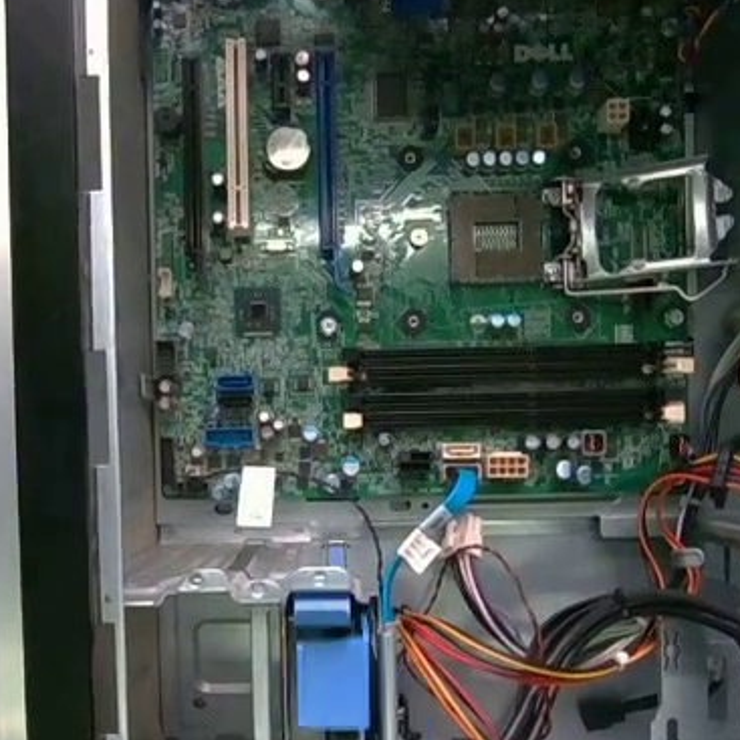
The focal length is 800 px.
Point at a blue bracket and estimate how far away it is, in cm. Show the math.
Location: (331, 632)
Edge pixels: (331, 591), (331, 730)
Size in pixels = 730 - 591 = 139 px
Actual size ~ 4.1 cm
Depth = focal length * actual size / size in pixels = 800 * 4.1 / 139 = 23.6 cm
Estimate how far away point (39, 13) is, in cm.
21.3
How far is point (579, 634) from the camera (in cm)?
33.0
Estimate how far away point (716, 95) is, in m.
0.343
